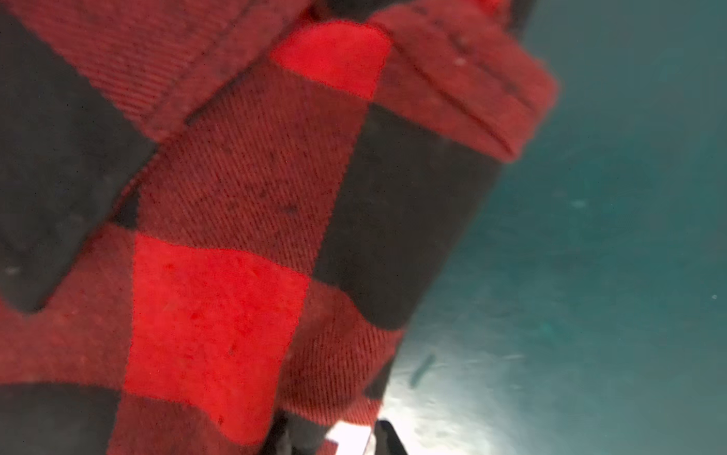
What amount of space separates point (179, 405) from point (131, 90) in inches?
2.54

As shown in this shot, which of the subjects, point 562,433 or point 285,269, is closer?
point 285,269

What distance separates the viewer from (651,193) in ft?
0.326

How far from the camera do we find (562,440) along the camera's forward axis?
4.38 inches

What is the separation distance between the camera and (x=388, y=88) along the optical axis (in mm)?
77

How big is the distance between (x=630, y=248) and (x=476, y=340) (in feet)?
0.154

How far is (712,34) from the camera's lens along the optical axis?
9.4 cm

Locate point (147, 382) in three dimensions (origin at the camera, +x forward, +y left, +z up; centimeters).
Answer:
(7.5, 5.1, -3.4)

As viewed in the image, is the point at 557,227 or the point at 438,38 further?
the point at 557,227

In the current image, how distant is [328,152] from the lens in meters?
0.077

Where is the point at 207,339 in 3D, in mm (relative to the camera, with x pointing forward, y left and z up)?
(74, 36, -24)

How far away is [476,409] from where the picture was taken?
0.110 metres

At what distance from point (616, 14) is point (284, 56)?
0.266 feet

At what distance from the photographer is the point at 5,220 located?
0.212ft

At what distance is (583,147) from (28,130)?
0.420 ft

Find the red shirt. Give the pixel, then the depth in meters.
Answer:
[189, 298], 0.074 meters

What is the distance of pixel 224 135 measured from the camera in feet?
0.236

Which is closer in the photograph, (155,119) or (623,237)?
(155,119)
